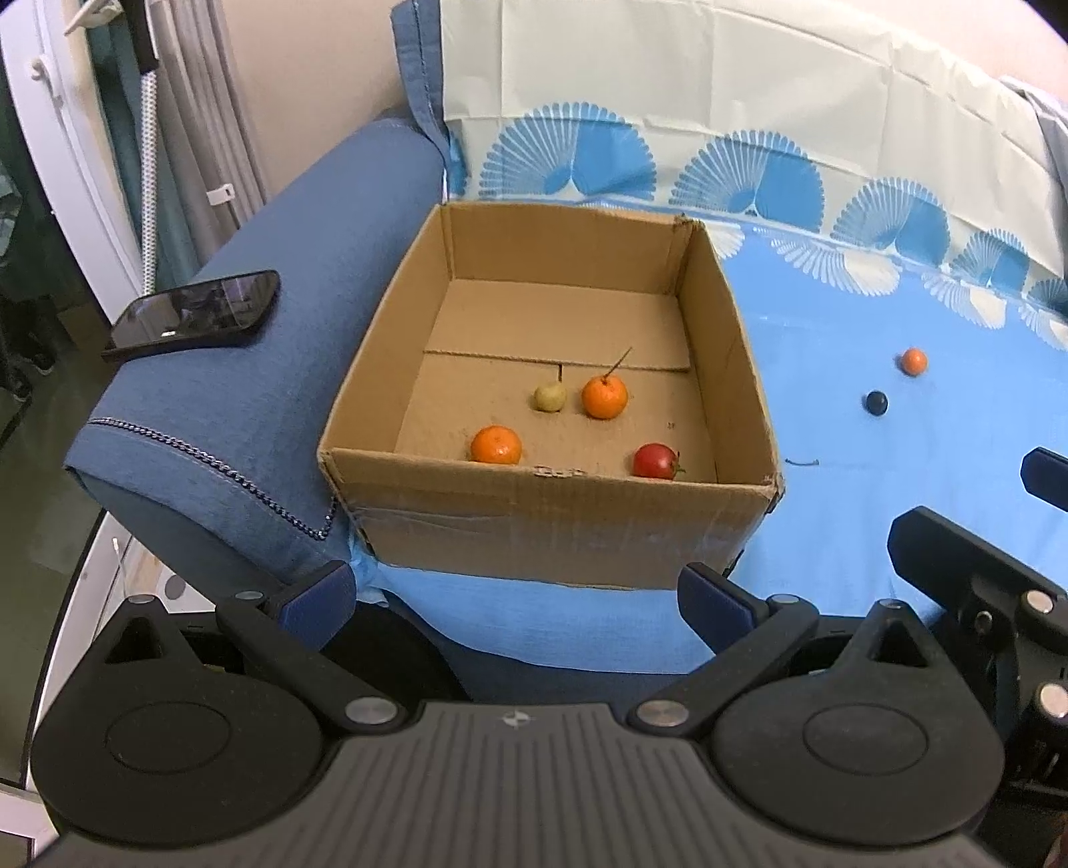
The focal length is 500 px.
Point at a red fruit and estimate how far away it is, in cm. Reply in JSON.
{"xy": [656, 462], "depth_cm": 36.3}
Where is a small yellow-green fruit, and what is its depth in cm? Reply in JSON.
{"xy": [549, 396], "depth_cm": 42.2}
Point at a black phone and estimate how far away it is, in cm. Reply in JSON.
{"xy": [194, 313], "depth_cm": 30.9}
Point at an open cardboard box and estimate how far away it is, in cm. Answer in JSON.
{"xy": [534, 522], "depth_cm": 30.3}
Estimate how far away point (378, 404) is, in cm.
36.5
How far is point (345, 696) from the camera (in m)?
0.060
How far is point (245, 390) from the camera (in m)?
0.298
